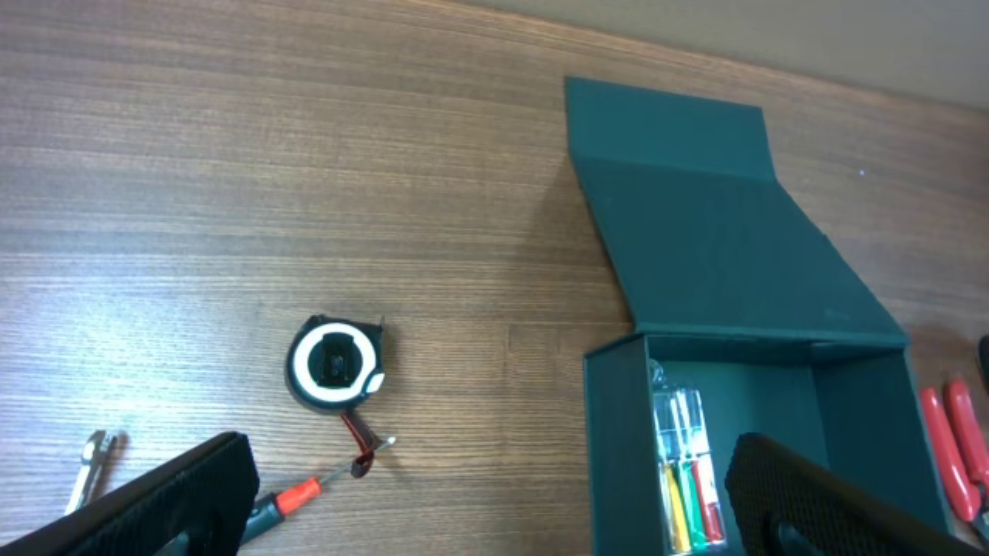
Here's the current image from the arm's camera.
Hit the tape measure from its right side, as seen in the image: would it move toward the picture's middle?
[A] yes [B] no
B
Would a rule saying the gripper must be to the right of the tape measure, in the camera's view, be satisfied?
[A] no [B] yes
B
